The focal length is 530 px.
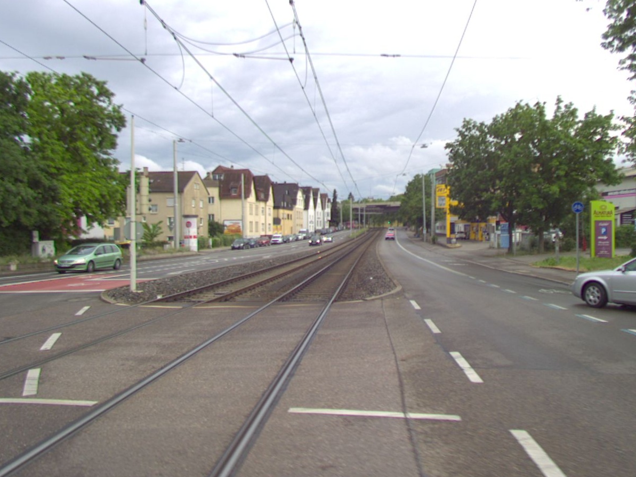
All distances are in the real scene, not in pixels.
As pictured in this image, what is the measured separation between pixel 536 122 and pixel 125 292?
1276 inches

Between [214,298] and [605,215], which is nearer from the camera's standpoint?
[214,298]

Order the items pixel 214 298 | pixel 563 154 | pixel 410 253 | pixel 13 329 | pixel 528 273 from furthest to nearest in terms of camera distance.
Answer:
pixel 410 253 → pixel 563 154 → pixel 528 273 → pixel 214 298 → pixel 13 329

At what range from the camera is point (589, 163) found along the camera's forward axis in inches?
1457

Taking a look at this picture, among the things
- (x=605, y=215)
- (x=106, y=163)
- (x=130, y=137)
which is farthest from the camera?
(x=106, y=163)

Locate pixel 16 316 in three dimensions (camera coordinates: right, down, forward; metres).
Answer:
(-5.60, 1.41, 10.30)

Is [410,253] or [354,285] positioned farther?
[410,253]

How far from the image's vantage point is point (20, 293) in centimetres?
1511

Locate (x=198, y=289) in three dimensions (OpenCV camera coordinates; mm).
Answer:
(-3861, 1626, 17663)

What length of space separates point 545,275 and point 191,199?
214 feet

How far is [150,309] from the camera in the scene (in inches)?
441

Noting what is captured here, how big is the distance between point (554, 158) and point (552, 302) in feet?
91.3

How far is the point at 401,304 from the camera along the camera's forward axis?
11790 millimetres

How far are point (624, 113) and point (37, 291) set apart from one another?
18334 mm

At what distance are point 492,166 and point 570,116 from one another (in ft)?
26.2

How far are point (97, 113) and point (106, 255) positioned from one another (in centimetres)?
1466

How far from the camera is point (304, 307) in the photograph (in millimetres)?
11116

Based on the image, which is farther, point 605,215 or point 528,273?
point 605,215

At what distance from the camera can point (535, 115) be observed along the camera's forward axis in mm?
37232

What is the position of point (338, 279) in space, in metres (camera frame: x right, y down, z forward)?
(0.86, 1.63, 21.64)

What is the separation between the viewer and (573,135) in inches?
1478

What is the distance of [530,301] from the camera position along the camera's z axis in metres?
12.8

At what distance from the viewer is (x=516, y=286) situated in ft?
55.9
